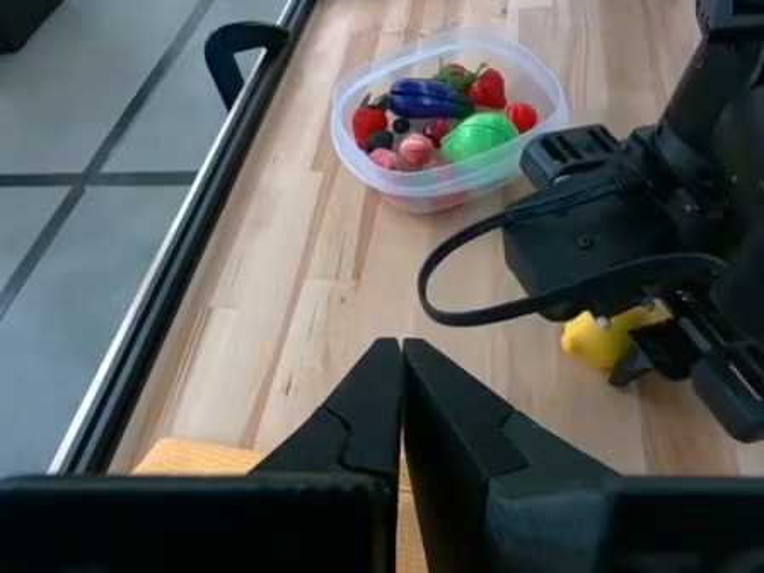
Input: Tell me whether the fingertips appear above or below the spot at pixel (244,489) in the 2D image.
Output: The fingertips appear above the spot at pixel (244,489) in the 2D image.
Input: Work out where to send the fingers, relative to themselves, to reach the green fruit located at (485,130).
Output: About 81 mm right, 15 mm up and 321 mm forward.
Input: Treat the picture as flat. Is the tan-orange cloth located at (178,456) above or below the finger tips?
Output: The tan-orange cloth located at (178,456) appears below the finger tips in the picture.
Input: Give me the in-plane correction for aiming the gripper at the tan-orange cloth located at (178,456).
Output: 122 mm left and 166 mm down, then it's aligned.
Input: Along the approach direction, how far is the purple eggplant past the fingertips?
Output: Close to 387 mm.
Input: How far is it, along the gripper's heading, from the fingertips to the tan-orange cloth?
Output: Roughly 182 mm ahead of the tips.
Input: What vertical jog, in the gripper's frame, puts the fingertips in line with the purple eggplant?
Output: You need 35 mm up.
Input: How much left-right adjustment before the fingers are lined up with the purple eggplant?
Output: Just about 44 mm right.
